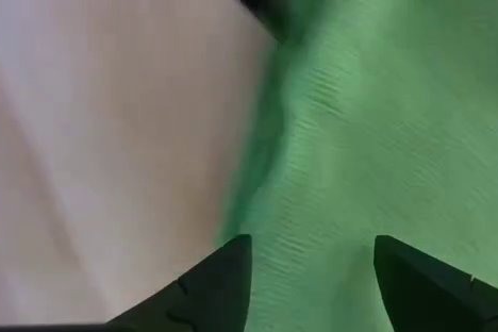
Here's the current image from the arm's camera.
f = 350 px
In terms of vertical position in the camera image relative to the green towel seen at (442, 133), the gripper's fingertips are further down.
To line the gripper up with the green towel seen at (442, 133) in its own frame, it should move 1.7 in right and 1.3 in up.
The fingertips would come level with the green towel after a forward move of 1.0 in.
